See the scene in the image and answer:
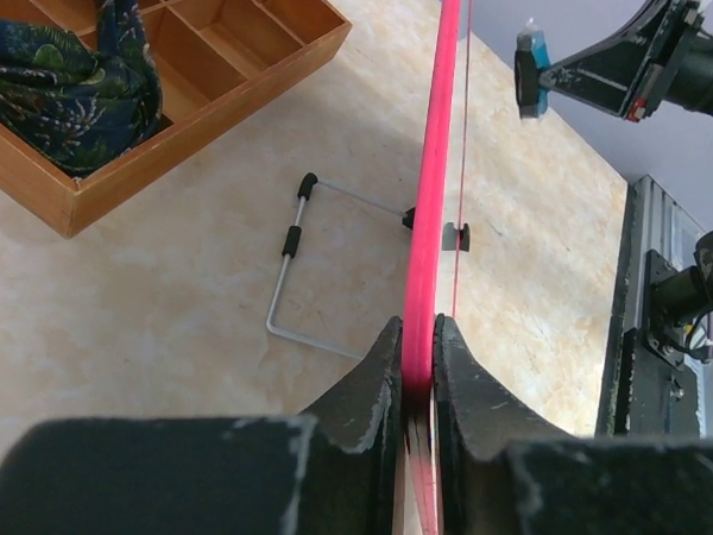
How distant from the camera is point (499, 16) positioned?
81.1cm

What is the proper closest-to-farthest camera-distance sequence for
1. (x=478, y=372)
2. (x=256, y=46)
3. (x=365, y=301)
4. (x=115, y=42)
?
(x=478, y=372)
(x=115, y=42)
(x=365, y=301)
(x=256, y=46)

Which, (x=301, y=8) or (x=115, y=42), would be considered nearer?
(x=115, y=42)

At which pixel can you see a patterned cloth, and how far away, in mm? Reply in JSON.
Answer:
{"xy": [62, 86], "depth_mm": 310}

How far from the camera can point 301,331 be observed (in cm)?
38.3

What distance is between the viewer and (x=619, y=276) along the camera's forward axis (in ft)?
2.132

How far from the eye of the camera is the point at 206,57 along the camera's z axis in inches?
16.47

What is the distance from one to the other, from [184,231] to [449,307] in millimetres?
233

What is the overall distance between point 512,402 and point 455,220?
45.5 cm

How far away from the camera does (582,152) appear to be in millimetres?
772

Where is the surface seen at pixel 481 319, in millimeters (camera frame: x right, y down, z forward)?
(120, 49, 481)

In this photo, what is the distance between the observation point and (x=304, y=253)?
1.375 ft

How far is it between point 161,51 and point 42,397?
0.926 ft

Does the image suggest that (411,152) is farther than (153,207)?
Yes

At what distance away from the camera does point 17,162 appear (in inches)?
12.12

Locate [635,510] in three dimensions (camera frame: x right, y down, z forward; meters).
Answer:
(0.017, 0.015, 0.029)

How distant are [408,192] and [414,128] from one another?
10.0cm

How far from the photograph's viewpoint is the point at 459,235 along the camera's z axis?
0.517 m
